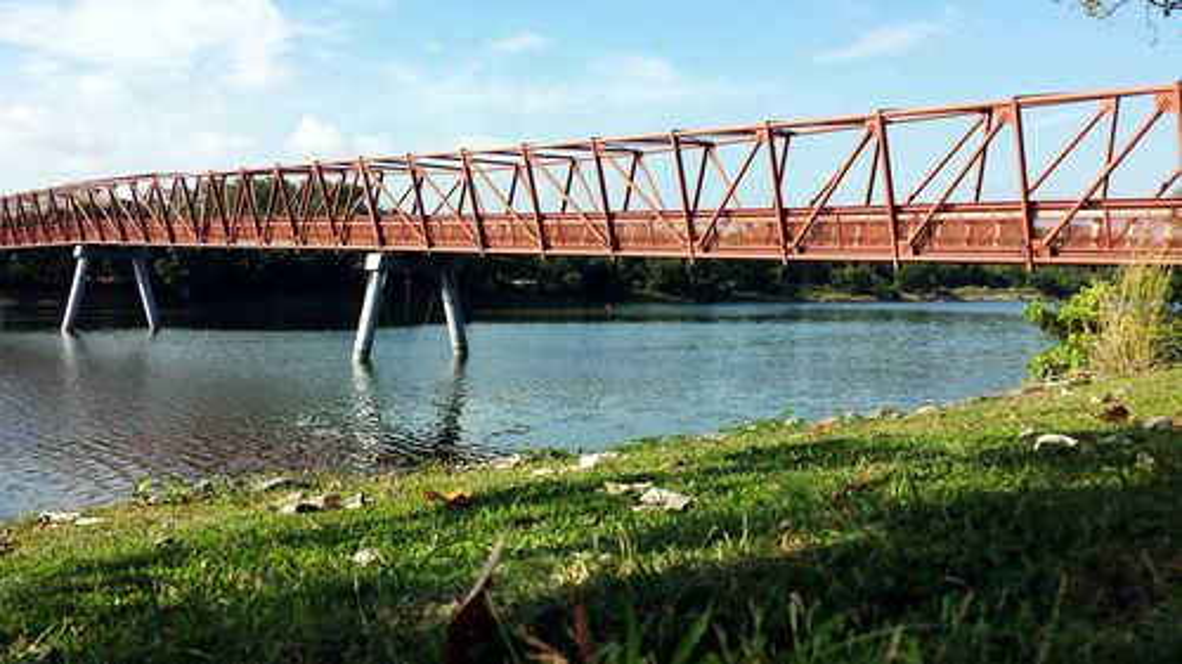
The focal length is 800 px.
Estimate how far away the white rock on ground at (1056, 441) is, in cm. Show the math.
Edges: (1034, 442), (1078, 440)
Physical size ≈ 35.4 cm
Apparent size = √((1078 - 1034)² + (442 - 440)²) = 44 px
Distance = focal length × physical size / apparent size = 800 × 35.4 / 44 = 643.6 cm
